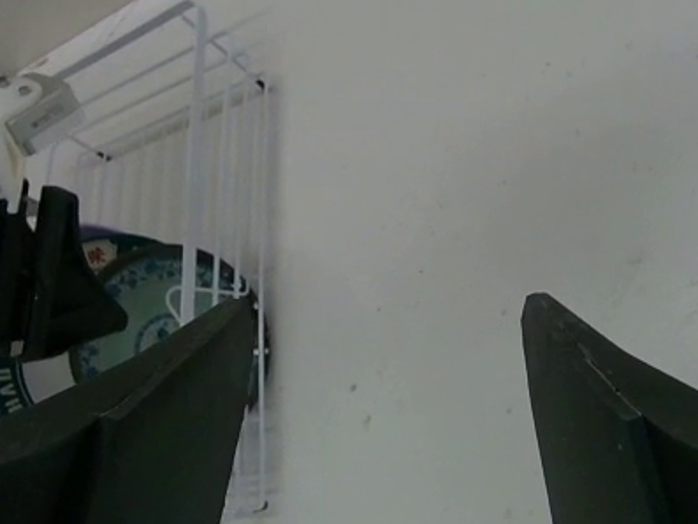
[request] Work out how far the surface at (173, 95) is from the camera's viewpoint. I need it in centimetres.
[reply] About 72.2 cm.
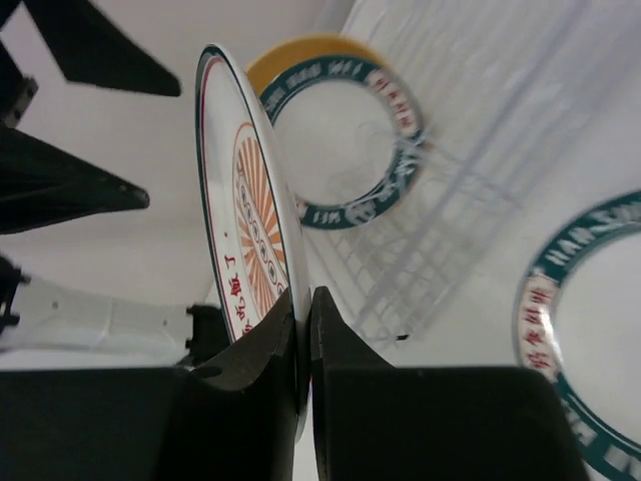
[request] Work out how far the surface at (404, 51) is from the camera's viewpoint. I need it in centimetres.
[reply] About 49.7 cm.
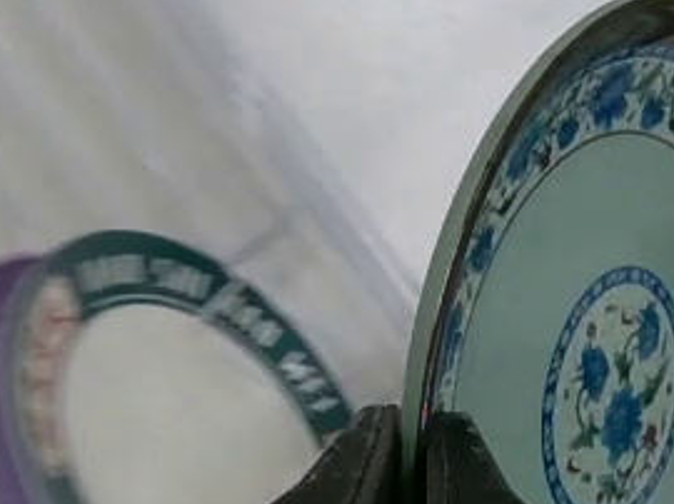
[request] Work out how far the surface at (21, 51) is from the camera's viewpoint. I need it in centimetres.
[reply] About 43.9 cm.
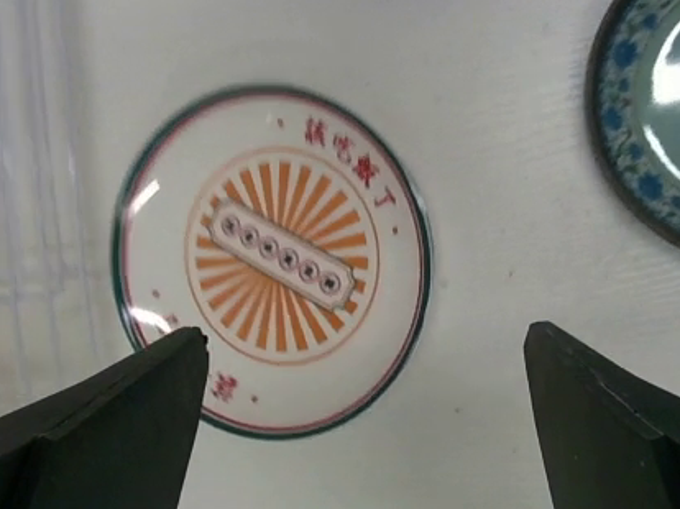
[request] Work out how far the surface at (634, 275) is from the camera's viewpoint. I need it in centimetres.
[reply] About 28.6 cm.
